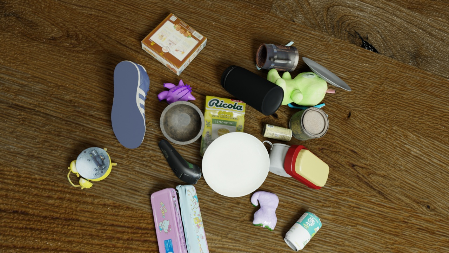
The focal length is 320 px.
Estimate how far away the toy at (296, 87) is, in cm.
97.0
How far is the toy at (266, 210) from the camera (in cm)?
87.2
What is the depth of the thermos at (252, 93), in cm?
92.0
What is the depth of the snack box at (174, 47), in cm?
98.8
